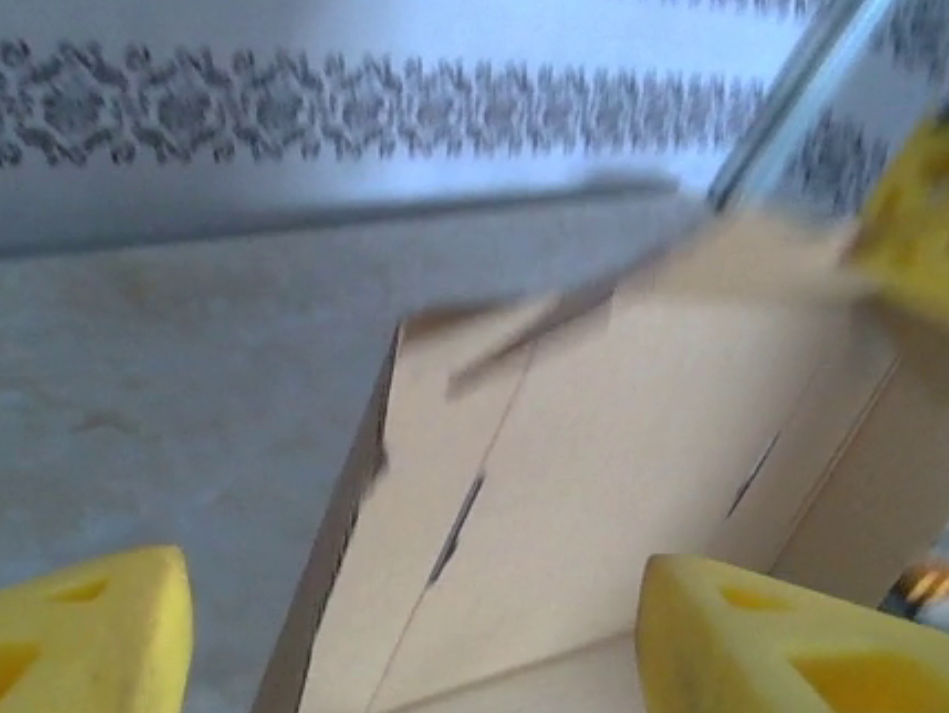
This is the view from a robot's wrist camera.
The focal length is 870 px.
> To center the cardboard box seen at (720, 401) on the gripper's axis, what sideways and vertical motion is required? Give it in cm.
Right: 9.8 centimeters, down: 8.5 centimeters.
